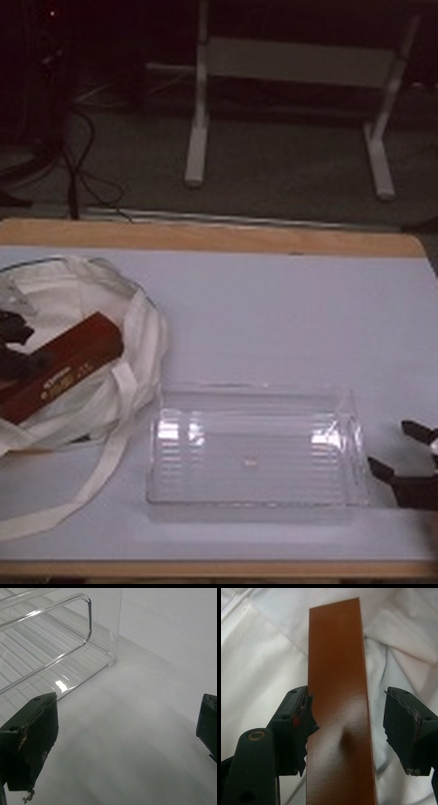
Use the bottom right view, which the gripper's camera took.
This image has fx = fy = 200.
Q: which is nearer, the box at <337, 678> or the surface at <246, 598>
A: The box at <337, 678>
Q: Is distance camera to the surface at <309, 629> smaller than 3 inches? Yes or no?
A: No
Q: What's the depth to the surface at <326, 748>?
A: 144 millimeters
